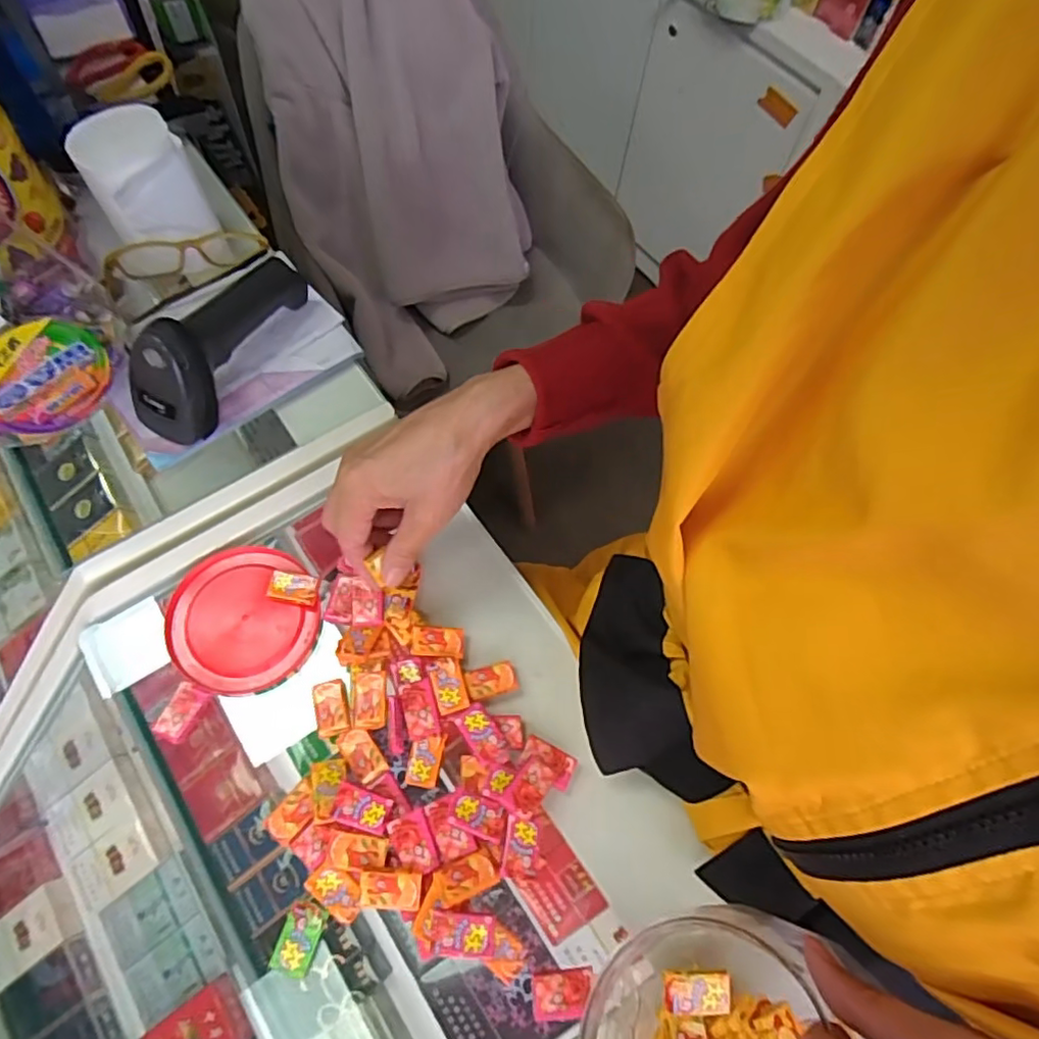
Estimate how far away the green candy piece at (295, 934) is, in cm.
35.7
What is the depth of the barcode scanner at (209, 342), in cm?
49.0
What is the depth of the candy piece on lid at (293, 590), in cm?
43.9
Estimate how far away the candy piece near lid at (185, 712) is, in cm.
40.5
